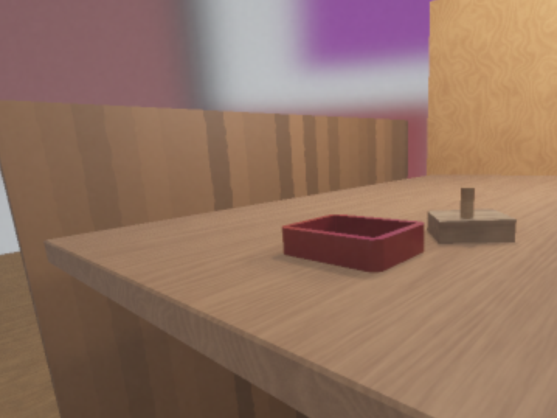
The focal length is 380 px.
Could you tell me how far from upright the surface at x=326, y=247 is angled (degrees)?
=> 0°
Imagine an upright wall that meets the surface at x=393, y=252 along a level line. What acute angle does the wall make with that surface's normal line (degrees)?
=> 90°
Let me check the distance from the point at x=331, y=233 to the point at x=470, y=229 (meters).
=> 0.138 m
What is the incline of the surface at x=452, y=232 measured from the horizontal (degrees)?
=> 90°
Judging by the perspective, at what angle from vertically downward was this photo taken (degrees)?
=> 82°
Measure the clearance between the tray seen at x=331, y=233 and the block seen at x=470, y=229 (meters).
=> 0.026 m
